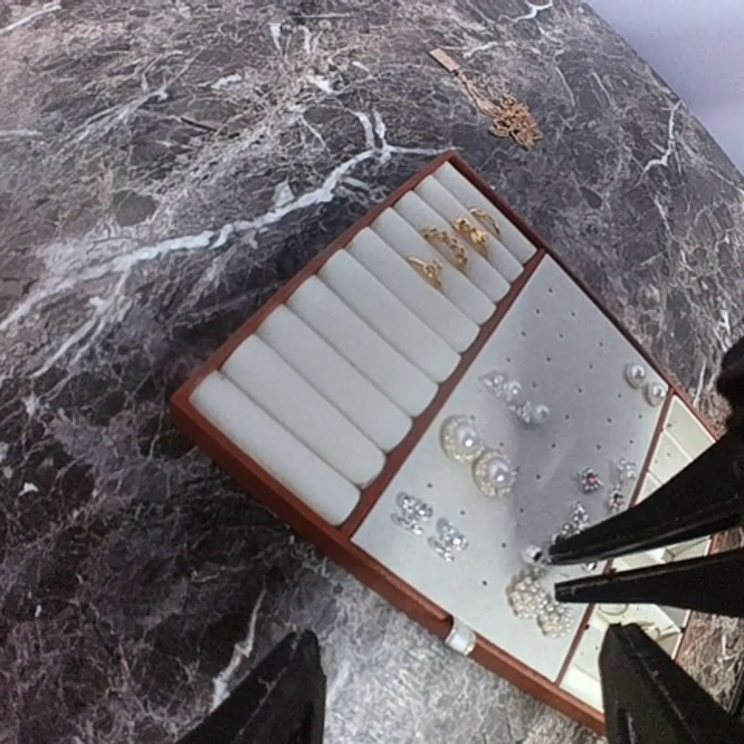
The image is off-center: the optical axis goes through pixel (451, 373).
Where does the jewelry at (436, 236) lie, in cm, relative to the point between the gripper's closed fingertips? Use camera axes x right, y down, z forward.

-0.8, -10.6, 10.2

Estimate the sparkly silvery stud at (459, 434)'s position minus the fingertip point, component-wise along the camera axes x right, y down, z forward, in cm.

0.0, -3.5, 7.5

